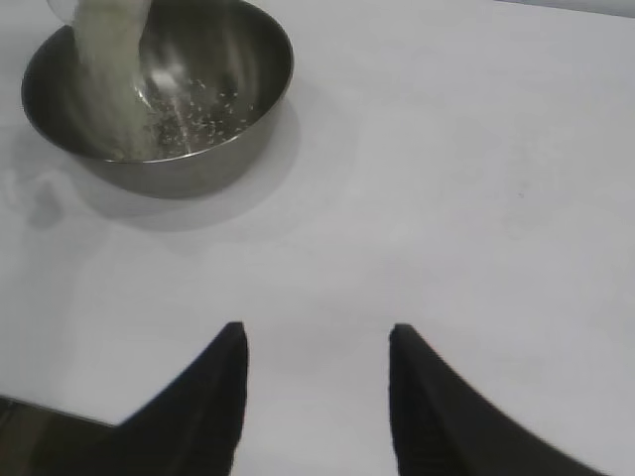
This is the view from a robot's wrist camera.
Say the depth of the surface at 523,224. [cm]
31.0 centimetres.
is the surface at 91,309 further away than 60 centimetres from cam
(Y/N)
N.
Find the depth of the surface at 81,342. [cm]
27.0 centimetres.
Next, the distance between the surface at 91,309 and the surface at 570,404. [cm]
25.1 centimetres.
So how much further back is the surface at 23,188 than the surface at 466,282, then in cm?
4.6 centimetres.
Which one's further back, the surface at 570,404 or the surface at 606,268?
The surface at 606,268.
